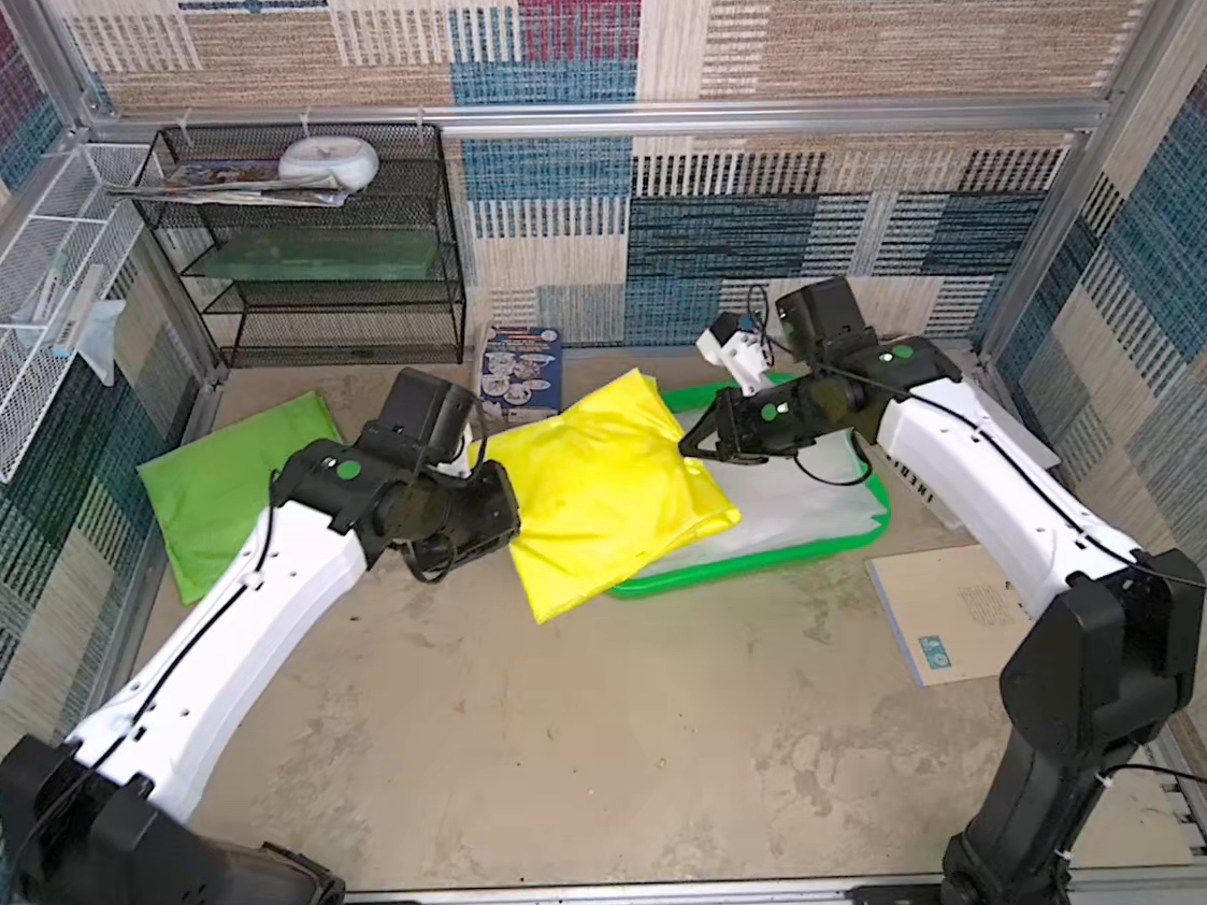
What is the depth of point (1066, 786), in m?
0.539
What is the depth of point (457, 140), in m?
1.002
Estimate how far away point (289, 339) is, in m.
1.232
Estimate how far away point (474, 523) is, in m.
0.677
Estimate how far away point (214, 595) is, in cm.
47.5
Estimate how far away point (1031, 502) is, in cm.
52.2
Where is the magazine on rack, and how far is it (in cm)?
(211, 182), 93.9 cm
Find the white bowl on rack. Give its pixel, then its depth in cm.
(349, 162), 90.1 cm
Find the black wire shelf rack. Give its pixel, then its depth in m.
(311, 244), 1.080 m
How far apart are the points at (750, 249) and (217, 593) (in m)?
0.884
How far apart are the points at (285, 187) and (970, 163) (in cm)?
83.0
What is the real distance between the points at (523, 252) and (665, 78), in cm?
30.2
